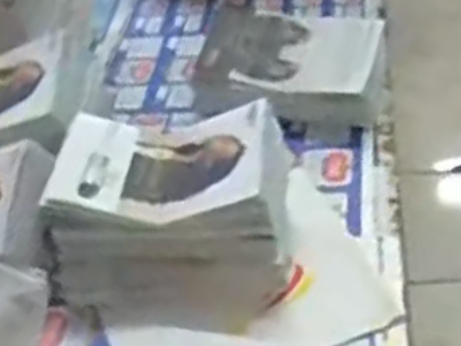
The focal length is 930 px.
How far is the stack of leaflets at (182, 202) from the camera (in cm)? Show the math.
Edges: (41, 215), (287, 216)
Physical span ≈ 20.1 cm
Apparent span = √((287 - 41)² + (216 - 215)²) = 246 px
Depth = focal length × physical span / apparent span = 930 × 20.1 / 246 = 76.0 cm
